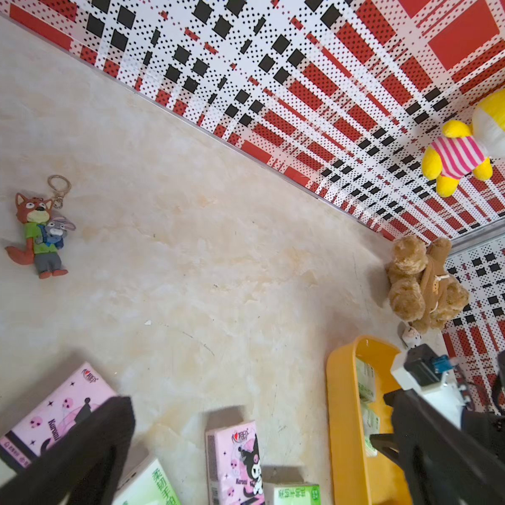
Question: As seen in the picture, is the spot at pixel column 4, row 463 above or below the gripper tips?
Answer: below

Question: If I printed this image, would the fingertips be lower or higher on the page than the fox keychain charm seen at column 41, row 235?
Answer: lower

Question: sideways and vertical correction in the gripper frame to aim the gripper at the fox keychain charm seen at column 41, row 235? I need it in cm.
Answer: left 20.6 centimetres; down 2.1 centimetres

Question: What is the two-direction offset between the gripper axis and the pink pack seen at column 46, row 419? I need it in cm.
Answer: left 16.3 centimetres; down 11.5 centimetres

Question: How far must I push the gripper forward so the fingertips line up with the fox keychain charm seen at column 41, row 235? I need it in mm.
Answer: ~180 millimetres

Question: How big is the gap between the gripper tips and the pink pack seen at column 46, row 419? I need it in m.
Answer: ~0.213 metres

